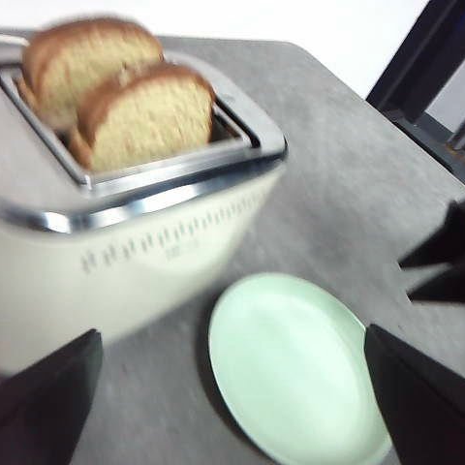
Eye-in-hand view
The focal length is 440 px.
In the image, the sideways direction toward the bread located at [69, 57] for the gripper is left.
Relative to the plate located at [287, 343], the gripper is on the left.
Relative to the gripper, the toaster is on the left.
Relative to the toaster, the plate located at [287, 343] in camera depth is farther.
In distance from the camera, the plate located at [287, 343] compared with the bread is farther.
